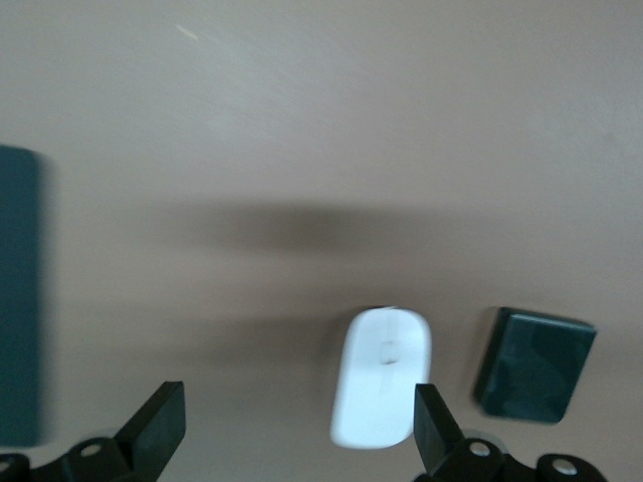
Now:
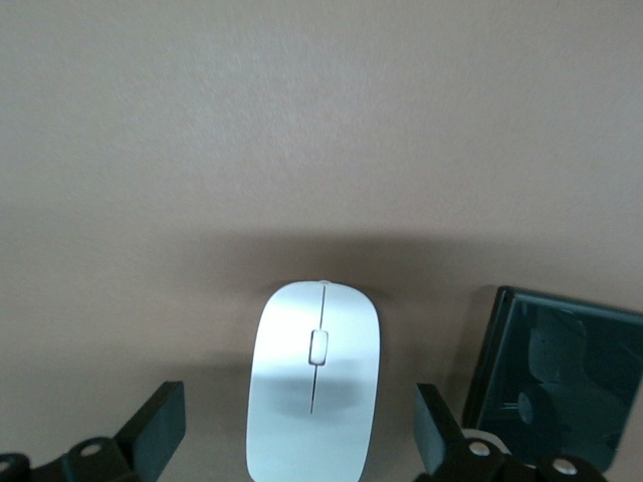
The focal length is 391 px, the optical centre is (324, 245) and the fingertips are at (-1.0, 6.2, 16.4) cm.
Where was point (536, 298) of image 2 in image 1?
[525, 317]
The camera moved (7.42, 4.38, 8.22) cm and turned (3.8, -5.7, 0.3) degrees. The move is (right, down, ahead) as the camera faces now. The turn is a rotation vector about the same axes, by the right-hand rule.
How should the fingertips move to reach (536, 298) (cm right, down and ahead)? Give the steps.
Match in image 1: (525, 317)
Lens distortion: small
With the camera's turn undone = (525, 317) rotated by (-3.8, 5.7, -0.3) degrees = (581, 348)
Shift in y = 348 - 298 = 50 px
Pixels from centre = 348 - 245 = 103 px
Depth = (focal length * move down - pixels from centre * move ahead) / shift = (391 * 4.38 - 103 * 8.22) / 50 = (1712.58 - 846.66) / 50 = 865.92 / 50 = 17.3 cm
Right of the camera = (x - centre x) * depth / focal length = (536 - 324) * 17.3 / 391 = 9.4 cm
Down from the camera = (y - centre y) * depth / focal length = (298 - 245) * 17.3 / 391 = 2.3 cm
From the fingertips = (right, down, depth) - fingertips = (9.4, 2.3, 17.3) - (-1.0, 6.2, 16.4) = (10.4, -3.9, 0.9) cm
Between the fingers? no
